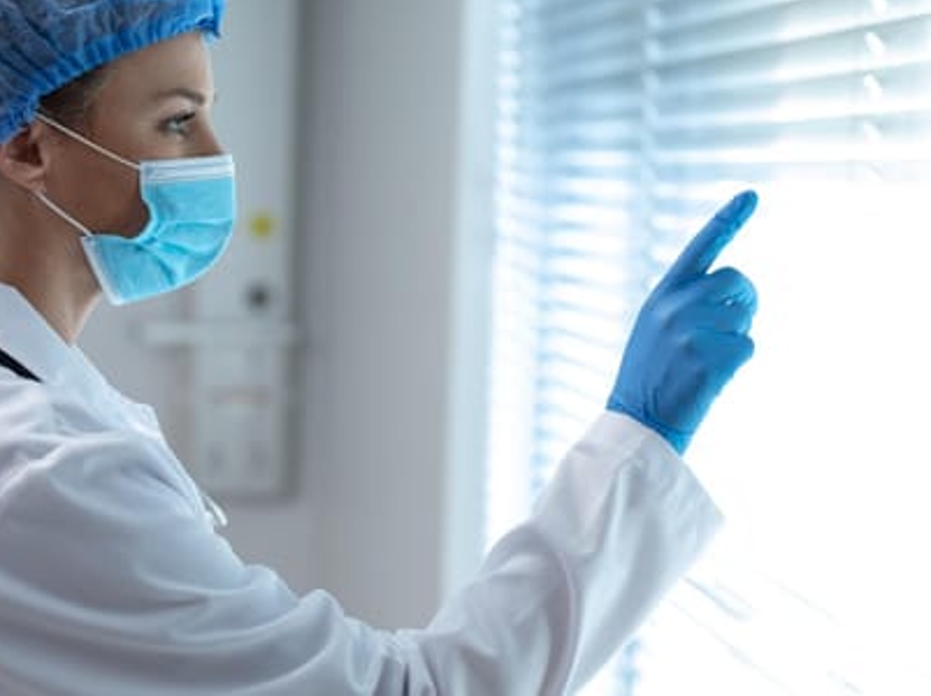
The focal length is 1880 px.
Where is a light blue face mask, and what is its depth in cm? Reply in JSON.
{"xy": [170, 223], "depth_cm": 140.4}
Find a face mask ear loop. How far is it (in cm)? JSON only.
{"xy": [84, 140], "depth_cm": 137.2}
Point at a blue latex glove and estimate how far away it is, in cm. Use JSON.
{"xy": [688, 335], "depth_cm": 125.9}
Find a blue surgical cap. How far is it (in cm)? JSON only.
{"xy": [17, 26], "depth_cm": 133.6}
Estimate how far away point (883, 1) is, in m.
1.266
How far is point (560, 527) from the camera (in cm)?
127.7
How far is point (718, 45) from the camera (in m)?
1.462
